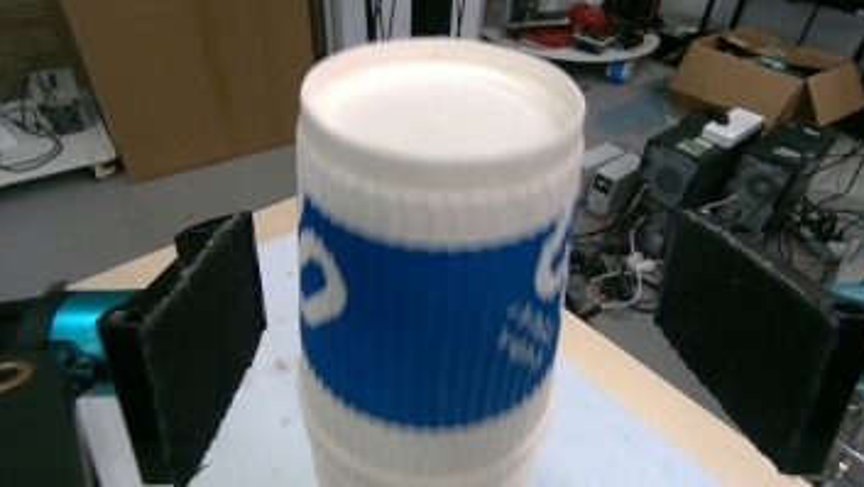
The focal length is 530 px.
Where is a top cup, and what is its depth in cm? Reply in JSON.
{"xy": [439, 236], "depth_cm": 9.6}
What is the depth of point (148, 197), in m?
1.881
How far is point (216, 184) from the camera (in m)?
1.946
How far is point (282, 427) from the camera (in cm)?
46.7
